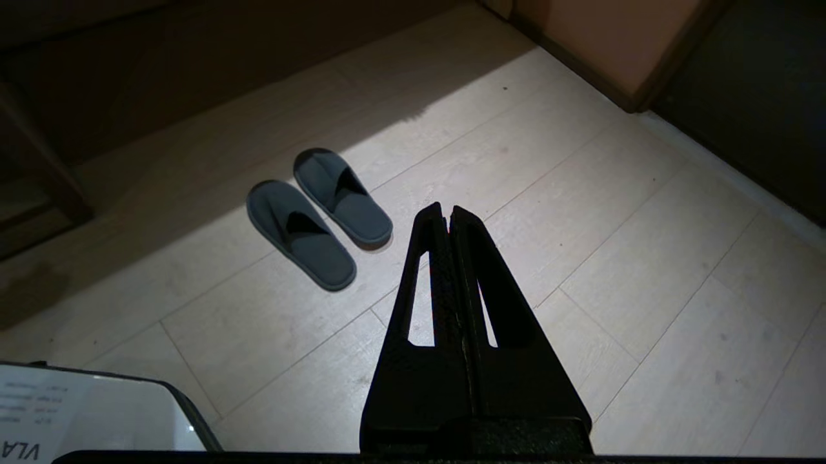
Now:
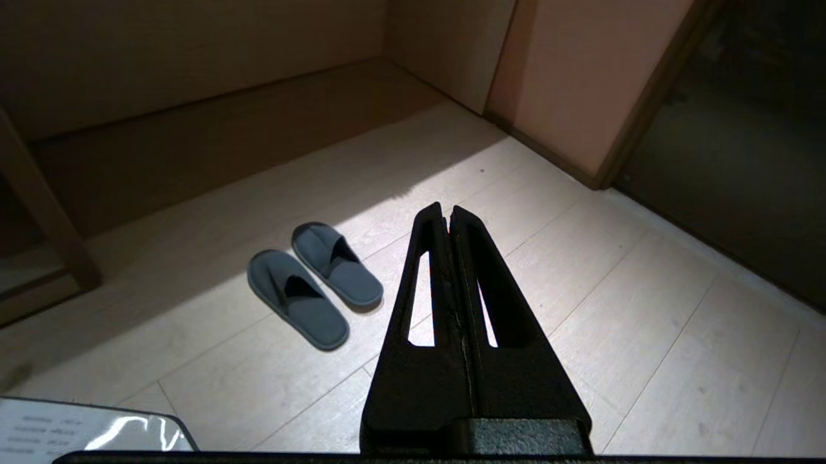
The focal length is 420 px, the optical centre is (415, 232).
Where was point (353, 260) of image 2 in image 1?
[361, 192]
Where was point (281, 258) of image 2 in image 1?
[282, 191]
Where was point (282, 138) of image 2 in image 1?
[281, 48]
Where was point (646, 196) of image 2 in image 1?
[688, 122]
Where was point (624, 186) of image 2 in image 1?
[665, 110]
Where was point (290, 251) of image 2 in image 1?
[292, 181]
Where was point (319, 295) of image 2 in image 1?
[323, 231]
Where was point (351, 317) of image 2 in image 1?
[358, 255]
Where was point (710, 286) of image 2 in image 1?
[746, 225]
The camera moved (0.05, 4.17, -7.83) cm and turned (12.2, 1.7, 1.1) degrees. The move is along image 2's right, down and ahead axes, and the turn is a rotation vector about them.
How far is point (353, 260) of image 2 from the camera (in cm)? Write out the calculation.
Same point in image 1: (361, 192)
Lens distortion: small
Without the rotation = (361, 192) rotated by (-12.2, -1.7, -1.1) degrees = (348, 283)
Disparity in y = 283 - 260 = 23 px
Pixels from centre = 283 - 232 = 51 px
Depth = (focal length × move down - pixels from centre × move ahead) / disparity = (420 × 4.17 - 51 × (-7.83)) / 23 = (1751.4 - (-399.33)) / 23 = 2150.73 / 23 = 93.5 cm
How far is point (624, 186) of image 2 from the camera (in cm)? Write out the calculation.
Same point in image 1: (665, 110)
Lens distortion: small
Without the rotation = (665, 110) rotated by (-12.2, -1.7, -1.1) degrees = (638, 200)
Disparity in x = 638 - 624 = 14 px
Pixels from centre = 638 - 415 = 223 px
Depth = (focal length × move right - pixels from centre × move ahead) / disparity = (420 × 0.05 - 223 × (-7.83)) / 14 = (21 - (-1746.09)) / 14 = 1767.09 / 14 = 126.2 cm
